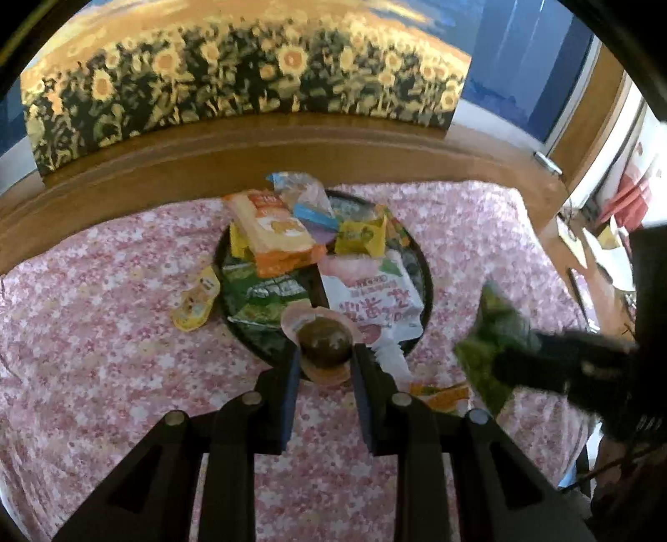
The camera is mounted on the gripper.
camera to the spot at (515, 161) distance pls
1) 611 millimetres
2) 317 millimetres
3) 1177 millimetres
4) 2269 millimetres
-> 2
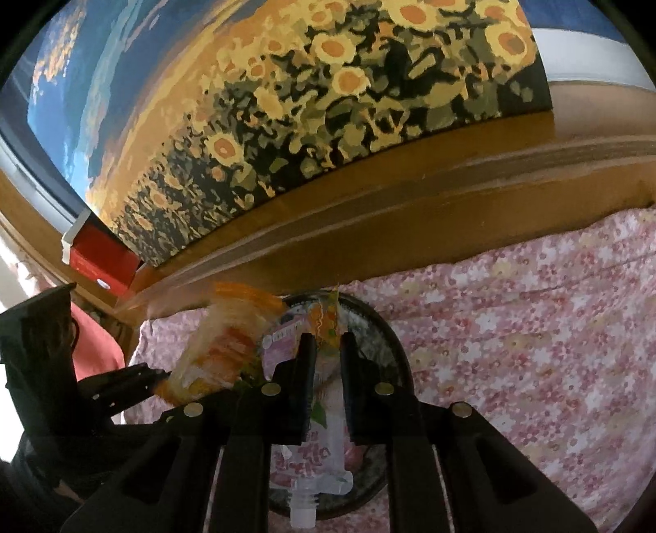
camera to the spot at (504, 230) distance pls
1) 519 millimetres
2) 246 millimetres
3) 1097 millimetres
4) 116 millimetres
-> 4
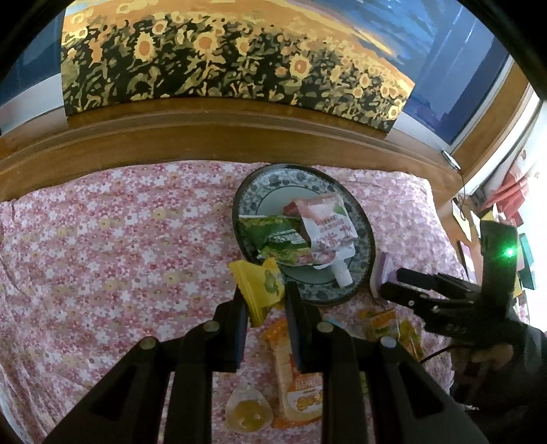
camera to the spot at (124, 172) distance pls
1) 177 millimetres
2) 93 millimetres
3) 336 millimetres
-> 1
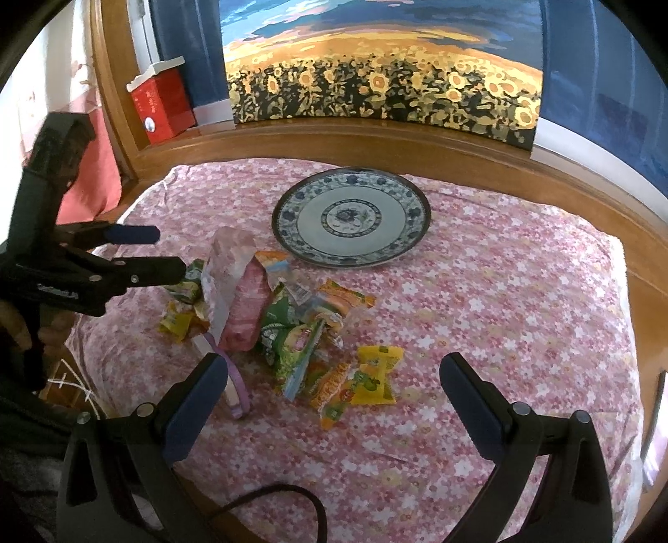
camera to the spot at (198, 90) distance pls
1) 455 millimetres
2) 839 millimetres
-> 1
